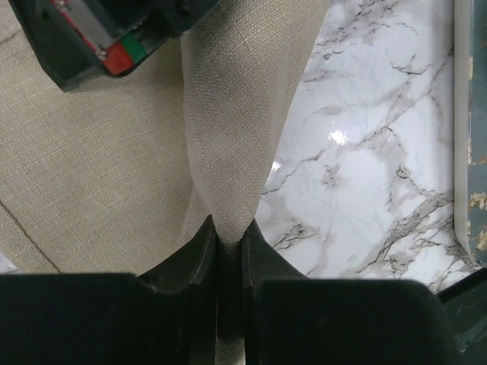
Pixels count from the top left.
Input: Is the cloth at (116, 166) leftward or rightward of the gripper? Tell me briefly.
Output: Left, as far as I can tell.
